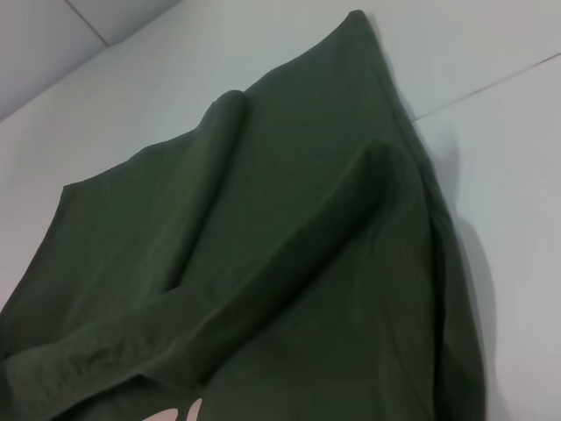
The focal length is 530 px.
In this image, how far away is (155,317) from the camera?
1.235 ft

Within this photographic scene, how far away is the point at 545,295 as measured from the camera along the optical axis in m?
0.244

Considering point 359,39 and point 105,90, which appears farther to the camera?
point 105,90

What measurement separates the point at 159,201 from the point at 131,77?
39.6 cm

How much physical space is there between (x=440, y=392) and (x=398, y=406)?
2.0cm

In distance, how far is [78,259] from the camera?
53.0cm

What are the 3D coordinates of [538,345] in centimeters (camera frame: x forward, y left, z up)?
(23.2, -11.0, -5.7)

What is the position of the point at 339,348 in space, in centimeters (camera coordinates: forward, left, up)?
(28.6, -2.9, -7.3)

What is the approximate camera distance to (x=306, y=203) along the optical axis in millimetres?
381

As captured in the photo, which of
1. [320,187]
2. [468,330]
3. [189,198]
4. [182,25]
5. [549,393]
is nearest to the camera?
[549,393]

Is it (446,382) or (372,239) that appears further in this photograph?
(372,239)

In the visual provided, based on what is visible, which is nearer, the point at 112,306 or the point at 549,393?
the point at 549,393

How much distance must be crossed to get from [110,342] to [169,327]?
0.052m

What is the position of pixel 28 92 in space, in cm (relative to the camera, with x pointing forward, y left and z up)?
(107.9, 51.6, 24.3)

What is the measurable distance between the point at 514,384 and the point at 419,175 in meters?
0.141

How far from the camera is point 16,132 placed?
1.012 metres

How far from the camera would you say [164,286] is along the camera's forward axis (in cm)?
41.3

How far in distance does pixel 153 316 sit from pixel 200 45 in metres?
0.471

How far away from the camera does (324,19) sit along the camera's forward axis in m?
0.561

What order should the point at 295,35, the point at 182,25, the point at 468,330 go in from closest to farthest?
the point at 468,330 < the point at 295,35 < the point at 182,25

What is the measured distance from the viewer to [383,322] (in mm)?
281

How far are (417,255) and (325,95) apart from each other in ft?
0.697

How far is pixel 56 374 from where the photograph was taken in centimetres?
39.5
